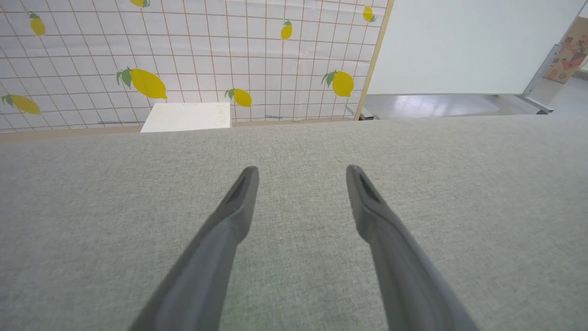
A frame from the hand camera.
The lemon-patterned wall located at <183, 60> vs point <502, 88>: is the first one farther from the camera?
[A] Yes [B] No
[B]
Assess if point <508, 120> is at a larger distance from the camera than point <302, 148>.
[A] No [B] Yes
[B]
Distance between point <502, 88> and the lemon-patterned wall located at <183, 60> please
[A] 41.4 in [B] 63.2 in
[B]
